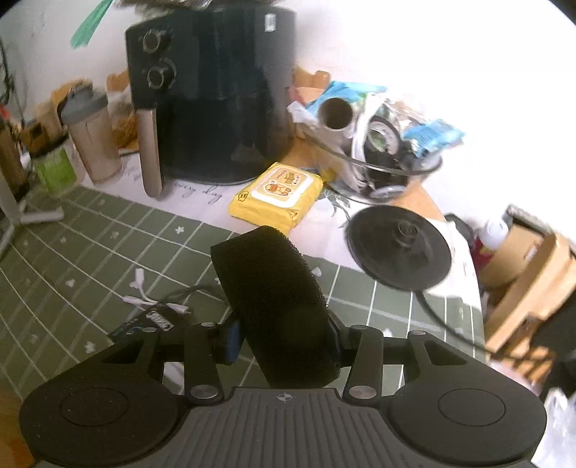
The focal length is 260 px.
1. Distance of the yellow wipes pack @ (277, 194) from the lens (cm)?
34.8 centimetres
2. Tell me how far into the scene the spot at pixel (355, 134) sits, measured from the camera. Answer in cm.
28.6 centimetres
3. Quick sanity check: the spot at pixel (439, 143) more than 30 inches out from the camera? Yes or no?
no
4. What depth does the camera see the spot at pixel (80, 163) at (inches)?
16.9 inches
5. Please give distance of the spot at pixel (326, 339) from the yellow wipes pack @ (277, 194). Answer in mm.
257 millimetres
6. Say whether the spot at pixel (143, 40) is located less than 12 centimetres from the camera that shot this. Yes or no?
no
